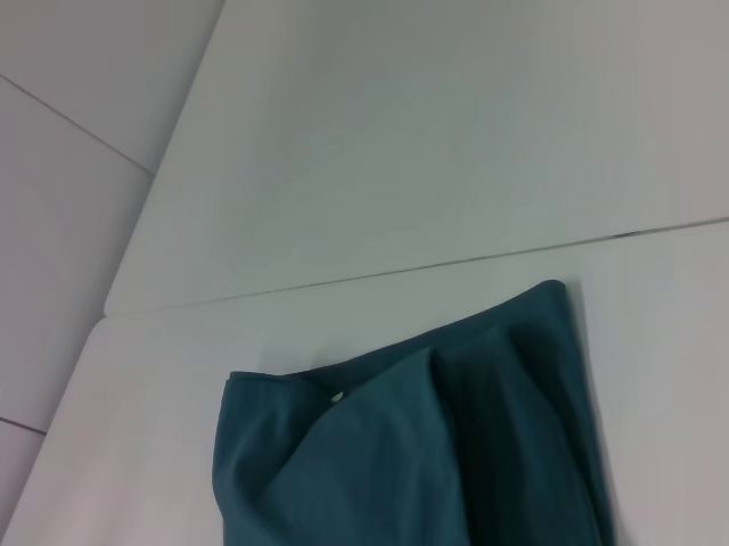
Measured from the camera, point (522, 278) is 0.476 m away.
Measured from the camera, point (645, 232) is 0.430 m away.
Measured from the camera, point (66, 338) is 0.895 m away.
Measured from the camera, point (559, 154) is 0.507 m away.
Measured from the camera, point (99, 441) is 0.757 m away.
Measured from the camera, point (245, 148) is 0.855 m away.
